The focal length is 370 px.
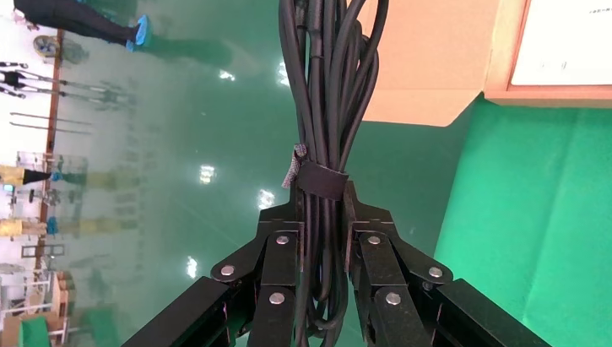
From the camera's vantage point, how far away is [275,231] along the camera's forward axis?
0.429 feet

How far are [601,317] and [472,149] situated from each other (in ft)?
0.68

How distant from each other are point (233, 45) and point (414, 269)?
2.677 ft

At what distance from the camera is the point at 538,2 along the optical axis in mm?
396

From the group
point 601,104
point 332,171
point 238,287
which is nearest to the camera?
point 238,287

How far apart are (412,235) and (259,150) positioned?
1.203 ft

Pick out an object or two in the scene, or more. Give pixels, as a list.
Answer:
- data cable [327, 107]

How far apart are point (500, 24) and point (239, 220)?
57.7 centimetres

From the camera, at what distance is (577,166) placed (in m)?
0.37

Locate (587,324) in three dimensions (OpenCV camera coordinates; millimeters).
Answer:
(273, 147, 351)

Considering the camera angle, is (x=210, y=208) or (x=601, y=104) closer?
(x=601, y=104)

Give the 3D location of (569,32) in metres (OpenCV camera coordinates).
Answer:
(0.265, -0.142, 0.374)

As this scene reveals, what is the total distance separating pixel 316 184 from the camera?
0.14 m

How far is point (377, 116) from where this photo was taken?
0.50 meters

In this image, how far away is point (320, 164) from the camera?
146 mm

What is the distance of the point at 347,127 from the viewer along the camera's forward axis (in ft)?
0.50

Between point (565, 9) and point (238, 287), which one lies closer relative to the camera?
point (238, 287)

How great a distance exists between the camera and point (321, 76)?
141mm
